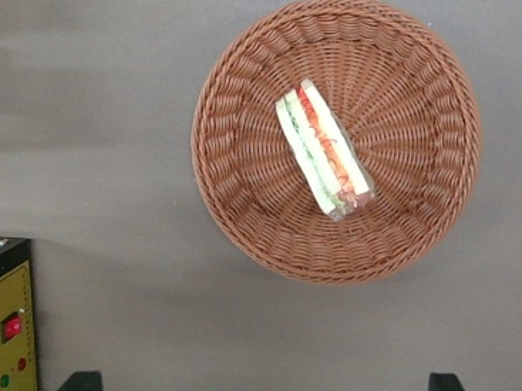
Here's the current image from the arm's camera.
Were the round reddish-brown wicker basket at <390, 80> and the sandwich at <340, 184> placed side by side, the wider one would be the round reddish-brown wicker basket.
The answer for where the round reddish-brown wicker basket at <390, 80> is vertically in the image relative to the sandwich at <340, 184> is up.
